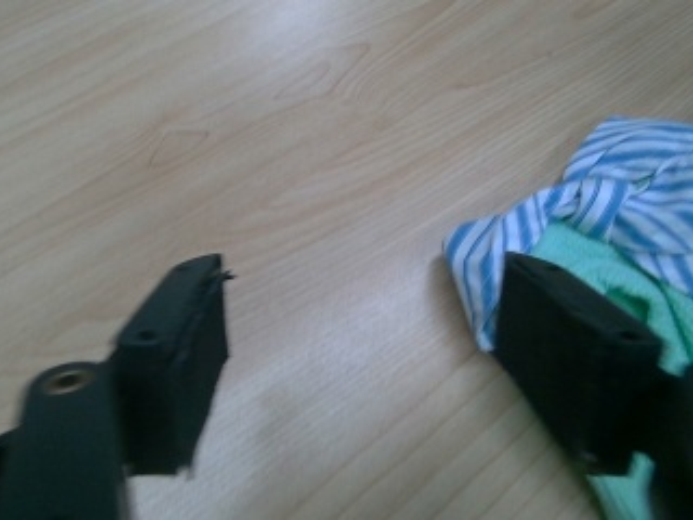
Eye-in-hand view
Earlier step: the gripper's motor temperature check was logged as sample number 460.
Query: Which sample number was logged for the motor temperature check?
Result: The motor temperature check was logged as sample number 460.
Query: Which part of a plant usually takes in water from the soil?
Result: The roots
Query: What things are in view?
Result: Gripper jaws, striped fabric, green fabric, wood-grain surface
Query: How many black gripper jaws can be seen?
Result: Two black gripper jaws can be seen.
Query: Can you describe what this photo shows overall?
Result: Two black gripper jaws reach in over a light surface with a wood-grain pattern. On the right lies some fabric, part of it blue-and-white striped and twisted or knotted, and part of it plain green. The rest of the surface is mostly empty.
Query: Is the spot at (648, 204) at less than 90 mm from the camera? Write 1 for yes and 0 for no.
Result: 0
